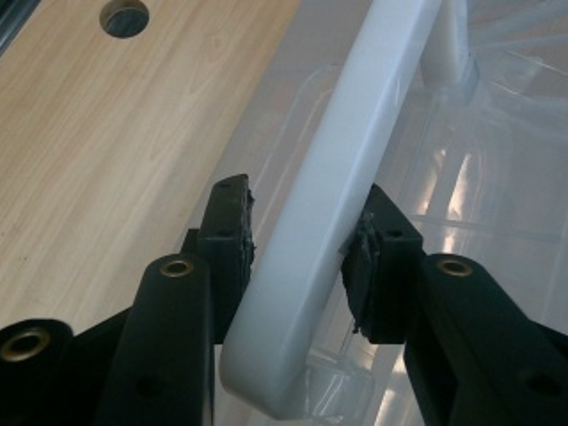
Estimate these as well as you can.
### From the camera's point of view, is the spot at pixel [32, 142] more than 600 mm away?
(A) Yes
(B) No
(B)

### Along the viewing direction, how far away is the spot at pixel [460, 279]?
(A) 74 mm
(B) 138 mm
(A)

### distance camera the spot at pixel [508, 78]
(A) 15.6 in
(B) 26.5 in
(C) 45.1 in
(A)

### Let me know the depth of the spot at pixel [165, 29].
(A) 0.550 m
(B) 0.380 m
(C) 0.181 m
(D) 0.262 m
(B)

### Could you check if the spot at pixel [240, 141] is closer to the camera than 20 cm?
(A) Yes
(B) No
(B)

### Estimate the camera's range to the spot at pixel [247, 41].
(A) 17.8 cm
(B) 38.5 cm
(B)

